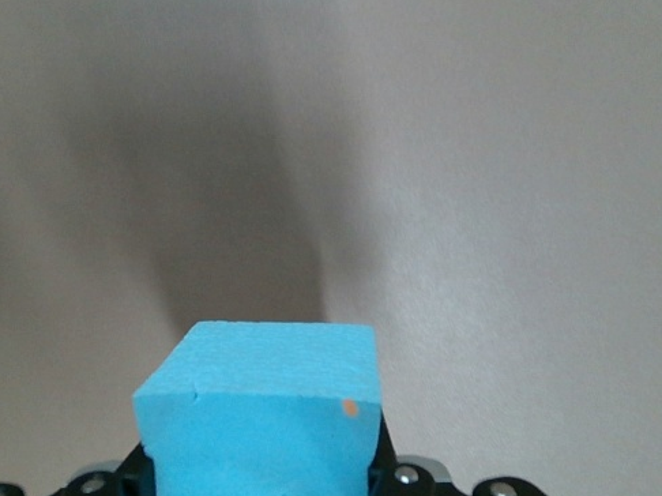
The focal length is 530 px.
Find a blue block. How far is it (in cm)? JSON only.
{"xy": [259, 414], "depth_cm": 11.4}
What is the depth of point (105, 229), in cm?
23.9
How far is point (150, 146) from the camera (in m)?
0.234
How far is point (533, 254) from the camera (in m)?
0.233
